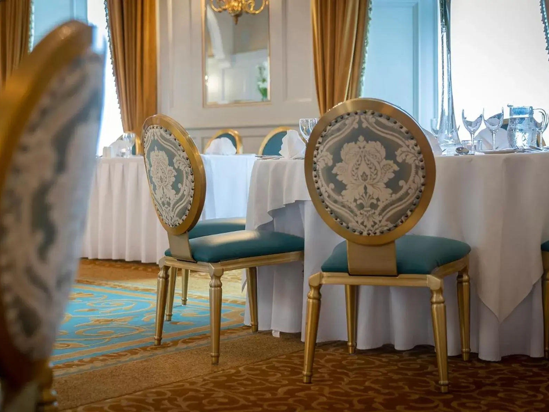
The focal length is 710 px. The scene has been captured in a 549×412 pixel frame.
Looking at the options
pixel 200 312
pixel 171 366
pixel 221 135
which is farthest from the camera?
pixel 221 135

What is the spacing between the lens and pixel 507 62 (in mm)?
6109

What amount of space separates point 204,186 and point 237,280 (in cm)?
234

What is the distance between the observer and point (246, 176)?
5488mm

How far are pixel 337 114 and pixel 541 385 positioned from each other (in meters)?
1.18

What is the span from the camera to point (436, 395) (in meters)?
2.42

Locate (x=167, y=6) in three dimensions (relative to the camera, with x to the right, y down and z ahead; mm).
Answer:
(-1213, -2263, 8018)

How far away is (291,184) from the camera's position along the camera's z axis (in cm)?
307

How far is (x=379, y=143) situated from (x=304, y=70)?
15.7ft

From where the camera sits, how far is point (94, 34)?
0.79m

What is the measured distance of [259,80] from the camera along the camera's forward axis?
7.35 m

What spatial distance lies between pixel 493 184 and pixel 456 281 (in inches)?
16.6

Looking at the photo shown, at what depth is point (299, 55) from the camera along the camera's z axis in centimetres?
708

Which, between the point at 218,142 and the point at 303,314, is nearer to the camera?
the point at 303,314

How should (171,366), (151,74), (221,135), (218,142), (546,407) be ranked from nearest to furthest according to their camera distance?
(546,407) < (171,366) < (218,142) < (221,135) < (151,74)

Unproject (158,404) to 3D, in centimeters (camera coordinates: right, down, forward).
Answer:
(-38, 65, 232)

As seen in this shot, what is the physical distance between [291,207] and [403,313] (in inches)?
26.5

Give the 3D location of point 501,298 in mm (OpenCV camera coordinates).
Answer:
(872, 355, 2759)

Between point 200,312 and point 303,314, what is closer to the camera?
point 303,314

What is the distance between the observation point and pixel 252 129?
7.41 metres

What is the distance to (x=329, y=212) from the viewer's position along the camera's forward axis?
258 centimetres

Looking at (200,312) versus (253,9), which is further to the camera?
(253,9)

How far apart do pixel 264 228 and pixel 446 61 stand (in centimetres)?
111
